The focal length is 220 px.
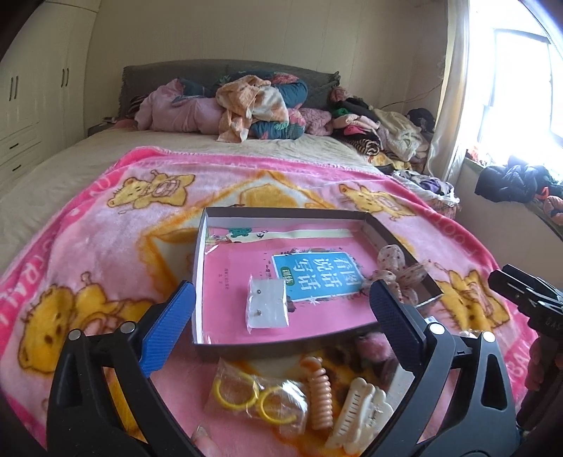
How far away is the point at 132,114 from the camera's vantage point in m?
1.395

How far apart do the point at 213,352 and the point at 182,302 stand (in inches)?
3.49

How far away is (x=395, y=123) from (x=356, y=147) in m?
0.495

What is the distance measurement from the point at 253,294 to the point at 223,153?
0.686m

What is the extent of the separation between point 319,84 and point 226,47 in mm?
1015

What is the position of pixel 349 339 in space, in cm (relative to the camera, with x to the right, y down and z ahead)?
(6.9, 11.5, 18.7)

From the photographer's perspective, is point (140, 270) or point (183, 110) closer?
point (140, 270)

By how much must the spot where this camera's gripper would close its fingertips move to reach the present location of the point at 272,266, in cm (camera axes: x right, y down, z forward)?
(-1.2, 2.2, 15.6)

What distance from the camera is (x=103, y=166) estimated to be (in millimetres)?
581

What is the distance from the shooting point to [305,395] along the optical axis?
0.464 ft

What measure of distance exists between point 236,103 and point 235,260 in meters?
1.018

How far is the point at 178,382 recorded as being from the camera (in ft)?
0.442

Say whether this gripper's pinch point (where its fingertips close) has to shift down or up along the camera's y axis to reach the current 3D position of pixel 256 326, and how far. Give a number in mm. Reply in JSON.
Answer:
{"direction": "down", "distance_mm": 67}

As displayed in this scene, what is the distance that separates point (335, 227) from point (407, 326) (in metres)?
0.332

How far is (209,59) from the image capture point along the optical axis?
158.7 centimetres

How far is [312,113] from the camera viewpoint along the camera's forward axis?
158.3cm

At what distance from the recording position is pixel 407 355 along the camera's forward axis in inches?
2.37

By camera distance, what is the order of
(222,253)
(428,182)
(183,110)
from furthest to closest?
(428,182)
(183,110)
(222,253)

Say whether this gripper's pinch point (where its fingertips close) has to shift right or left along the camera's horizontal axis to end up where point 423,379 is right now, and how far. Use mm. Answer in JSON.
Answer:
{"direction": "right", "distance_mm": 41}

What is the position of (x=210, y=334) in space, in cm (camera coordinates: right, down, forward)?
(-6.9, 10.9, 18.6)

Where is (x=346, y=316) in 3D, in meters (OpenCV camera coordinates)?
(0.076, 0.108, 0.228)

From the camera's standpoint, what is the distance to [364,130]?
1482mm

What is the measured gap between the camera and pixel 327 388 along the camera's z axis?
0.466 ft

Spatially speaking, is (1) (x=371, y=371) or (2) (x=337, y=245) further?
(2) (x=337, y=245)

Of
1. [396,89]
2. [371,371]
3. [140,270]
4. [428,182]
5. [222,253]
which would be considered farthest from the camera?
[396,89]

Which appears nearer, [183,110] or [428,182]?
[183,110]

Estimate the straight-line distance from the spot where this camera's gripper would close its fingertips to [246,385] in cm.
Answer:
10.2
